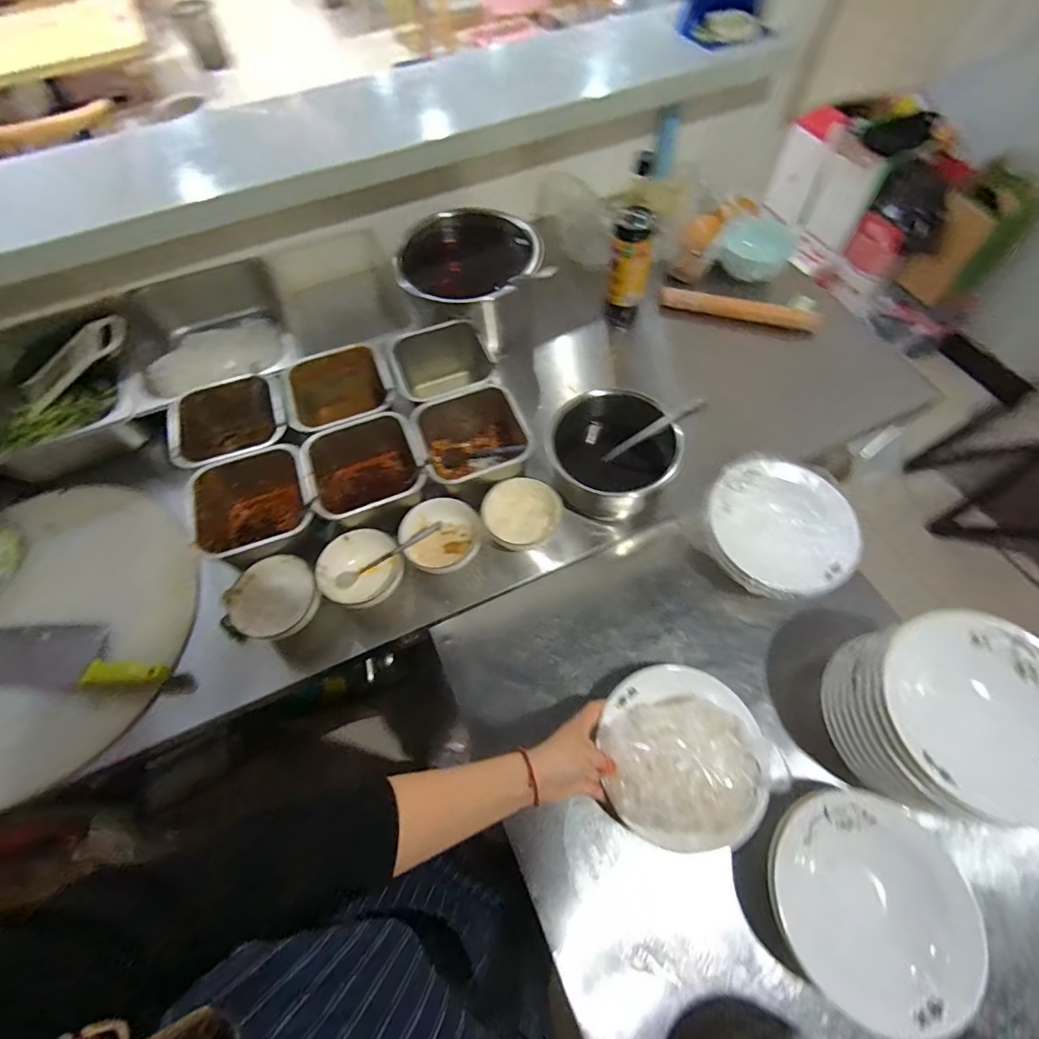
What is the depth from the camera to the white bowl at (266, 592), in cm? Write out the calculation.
Opposite edges: (224, 597), (320, 597)
True size across the line of sight ≈ 13.5 cm
Size in the image = 320 − 224 = 96 px
Focal length ≈ 480 px
Distance = focal length × true size ÷ size in the image = 480 × 13.5 ÷ 96 = 67.5 cm
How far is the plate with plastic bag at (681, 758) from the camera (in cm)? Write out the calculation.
Opposite edges: (602, 780), (789, 780)
True size across the line of sight ≈ 20.8 cm
Size in the image = 789 − 602 = 187 px
Distance = focal length × true size ÷ size in the image = 480 × 20.8 ÷ 187 = 53.4 cm
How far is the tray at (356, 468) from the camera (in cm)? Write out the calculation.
Opposite edges: (309, 489), (418, 451)
True size across the line of sight ≈ 17.8 cm
Size in the image = √((418 − 309)² + (489 − 451)²) = 115 px
Distance = focal length × true size ÷ size in the image = 480 × 17.8 ÷ 115 = 74.3 cm
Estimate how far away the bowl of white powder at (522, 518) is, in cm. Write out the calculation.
Opposite edges: (479, 513), (563, 513)
True size across the line of sight ≈ 12.6 cm
Size in the image = 563 − 479 = 84 px
Distance = focal length × true size ÷ size in the image = 480 × 12.6 ÷ 84 = 72.0 cm
